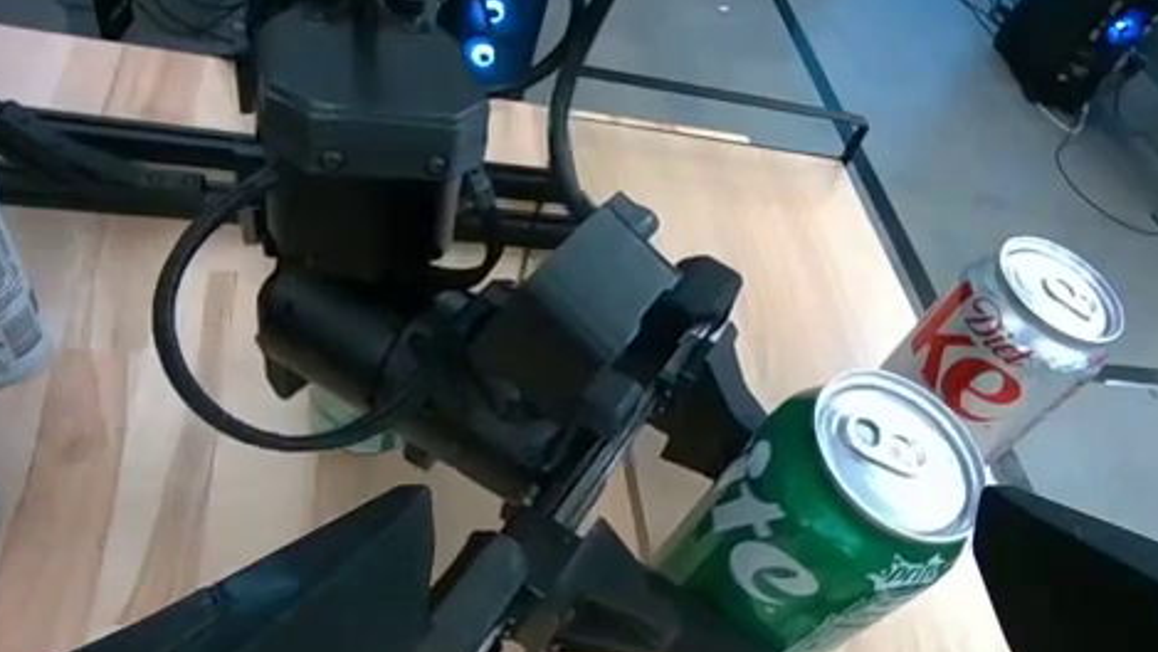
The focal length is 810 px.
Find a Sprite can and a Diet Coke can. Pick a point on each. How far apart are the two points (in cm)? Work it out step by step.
Sprite can: at (835, 529), depth ≈ 20.6 cm
Diet Coke can: at (1006, 332), depth ≈ 30.0 cm
Gap across the image ≈ 10.3 cm
Depth gap = 30.0 - 20.6 = 9.4 cm
Straight-line distance = √(gap across the image² + depth gap²) = √(10.3² + 9.4²) = 13.9 cm
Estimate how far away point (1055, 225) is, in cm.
267.1
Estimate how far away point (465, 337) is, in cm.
25.6
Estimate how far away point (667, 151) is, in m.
0.497
